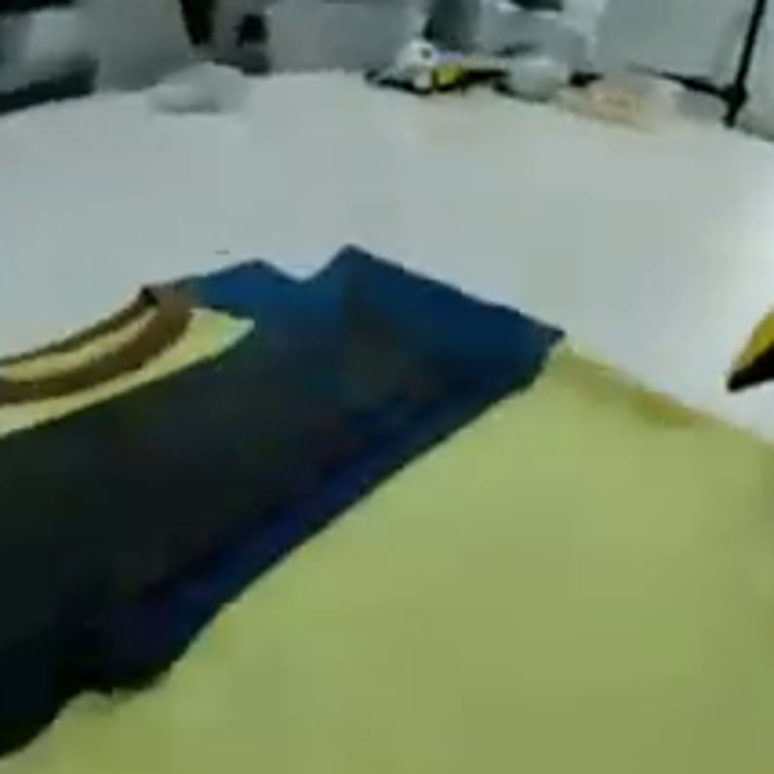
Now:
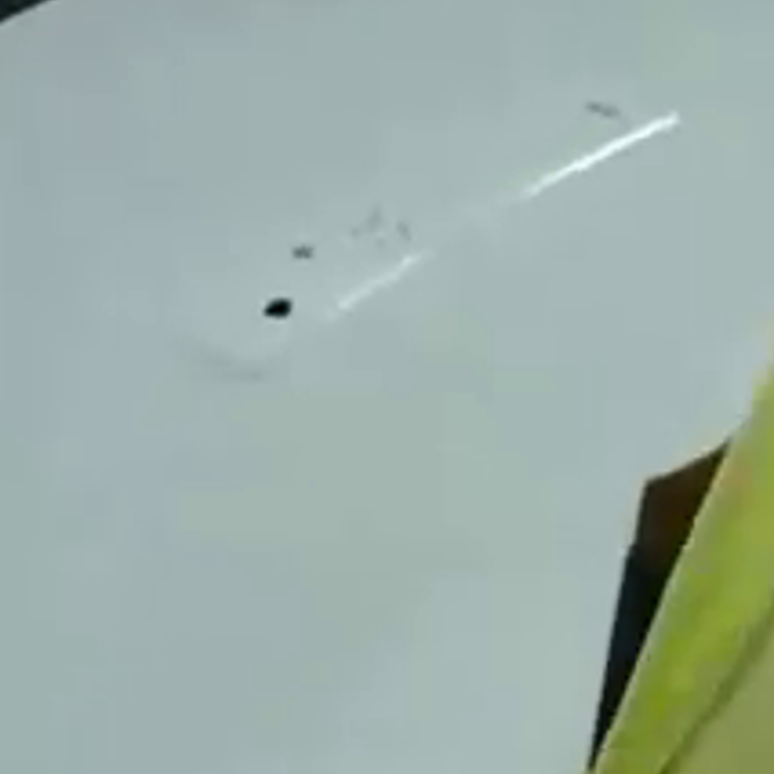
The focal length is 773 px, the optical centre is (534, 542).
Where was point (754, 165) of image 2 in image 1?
[206, 229]
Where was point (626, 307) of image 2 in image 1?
[24, 304]
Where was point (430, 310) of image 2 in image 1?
out of view
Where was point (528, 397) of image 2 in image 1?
out of view
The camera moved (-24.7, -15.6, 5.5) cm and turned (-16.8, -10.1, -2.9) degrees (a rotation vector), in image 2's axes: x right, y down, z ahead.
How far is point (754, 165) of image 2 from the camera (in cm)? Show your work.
In image 1: (206, 229)
Lens distortion: too large to triangulate
Depth by eye ≈ 35.7 cm
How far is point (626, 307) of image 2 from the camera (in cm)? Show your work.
In image 1: (24, 304)
Lens distortion: too large to triangulate
Depth by eye ≈ 27.8 cm
